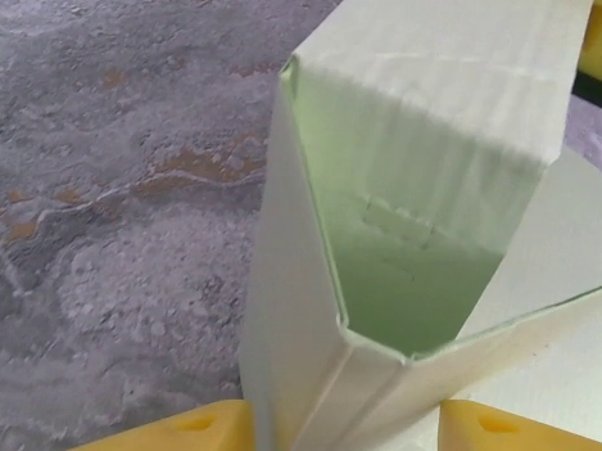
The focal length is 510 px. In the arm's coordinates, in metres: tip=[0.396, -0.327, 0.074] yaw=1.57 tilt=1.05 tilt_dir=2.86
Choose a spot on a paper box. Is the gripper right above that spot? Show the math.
Paper box: pixel (419, 116)
Going straight down, the gripper lands at: (345, 428)
Error right in the image ≈ -0.012 m, ignoring height (the point only appears right of the landing spot because of the viewpoint)
Error up in the image ≈ 0.030 m
Image right, in the arm's axes = (cos(yaw), sin(yaw)) = (cos(1.57), sin(1.57)) = (0.001, 1.000)
Image up, in the arm's axes = (-sin(yaw), cos(yaw)) = (-1.000, 0.001)
Move = error right · image right + error up · image up = -0.012 · (0.001, 1.000) + 0.030 · (-1.000, 0.001) = (-0.030, -0.012) m
Goal = tip + move = (0.396, -0.327) + (-0.030, -0.012) = (0.366, -0.339) m
Length of the move = √((-0.030)² + (-0.012)²) = 0.032 m
Lined up (within 0.02 m)? 0.032 ≥ 0.02, so no
